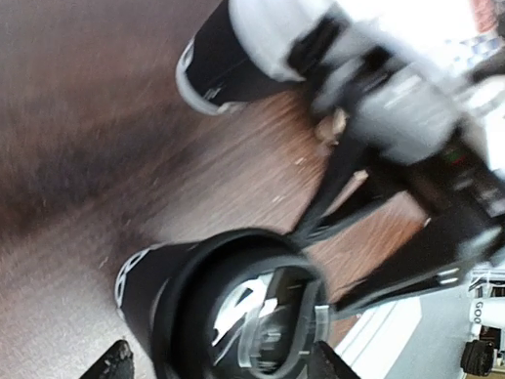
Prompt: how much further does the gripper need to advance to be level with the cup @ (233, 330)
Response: Around 15 mm to go.

